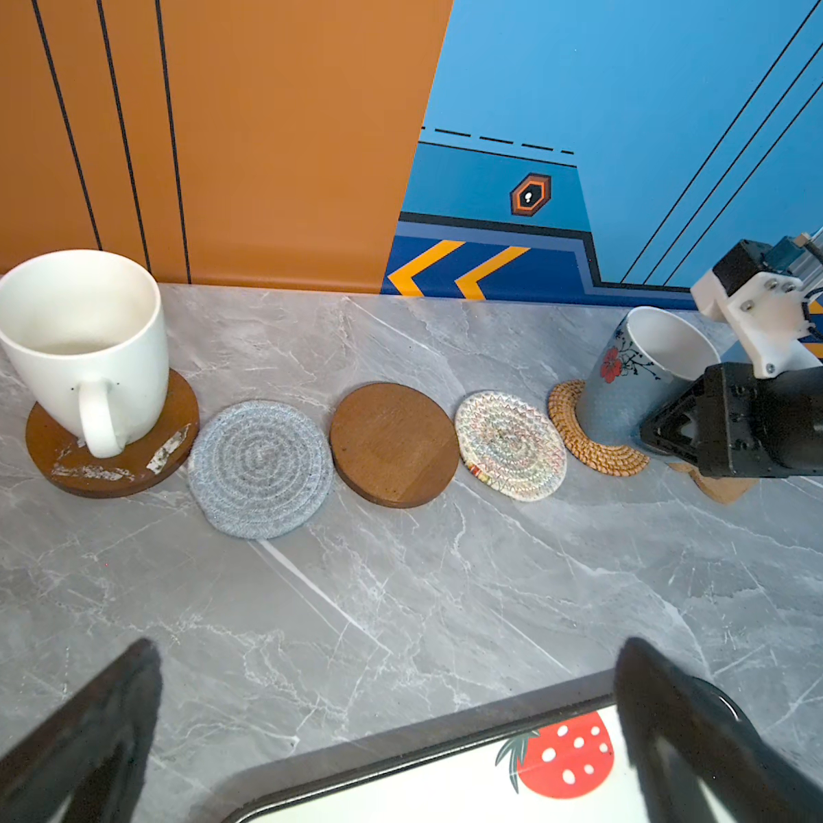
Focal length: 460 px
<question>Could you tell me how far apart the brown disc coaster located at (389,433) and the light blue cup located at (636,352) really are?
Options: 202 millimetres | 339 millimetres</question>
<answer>202 millimetres</answer>
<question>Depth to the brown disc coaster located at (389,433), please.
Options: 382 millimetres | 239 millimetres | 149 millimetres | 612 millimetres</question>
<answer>382 millimetres</answer>
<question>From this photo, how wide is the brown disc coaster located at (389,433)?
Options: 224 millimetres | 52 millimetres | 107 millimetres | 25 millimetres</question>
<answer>107 millimetres</answer>
